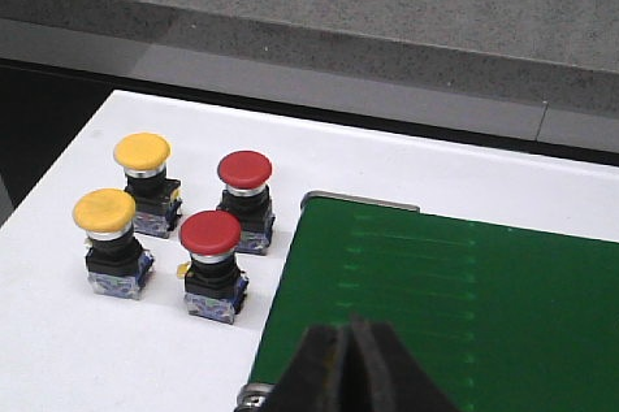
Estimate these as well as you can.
On the horizontal interval spanning the centers of the yellow button located at (104, 209) and the red button located at (243, 169), which end, right or left, is the yellow button located at (104, 209) at?

Left

If the image were spun a whole turn in its own plane, would the yellow button located at (104, 209) lie to the right or left of the red button located at (243, 169)?

Left

